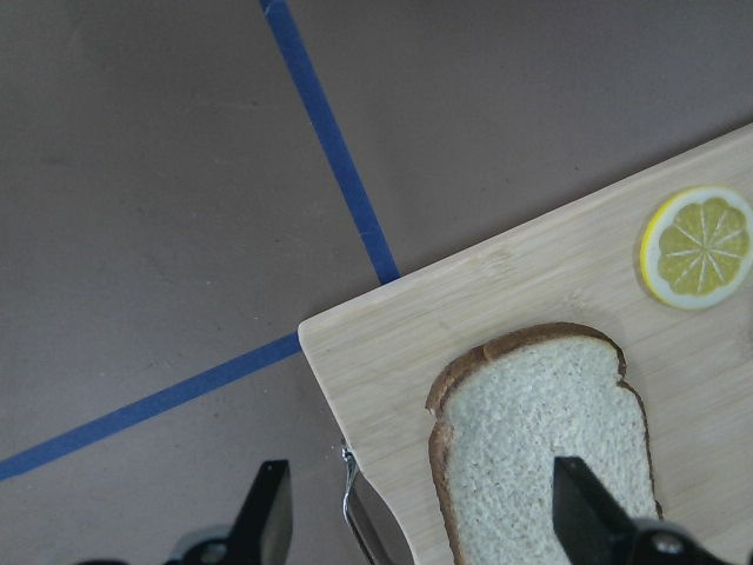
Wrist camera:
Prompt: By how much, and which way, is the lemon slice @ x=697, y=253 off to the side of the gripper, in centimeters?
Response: Probably 13.5 centimeters right.

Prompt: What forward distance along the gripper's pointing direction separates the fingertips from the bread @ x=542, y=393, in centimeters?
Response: 9.1 centimeters forward.

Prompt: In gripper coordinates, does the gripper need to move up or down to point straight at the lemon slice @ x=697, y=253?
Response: It's up.

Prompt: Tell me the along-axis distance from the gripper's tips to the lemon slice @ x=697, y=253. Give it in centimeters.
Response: Approx. 10.0 centimeters.

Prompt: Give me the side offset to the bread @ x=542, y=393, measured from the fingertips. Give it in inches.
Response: Roughly 2.5 inches right for the bread @ x=542, y=393.

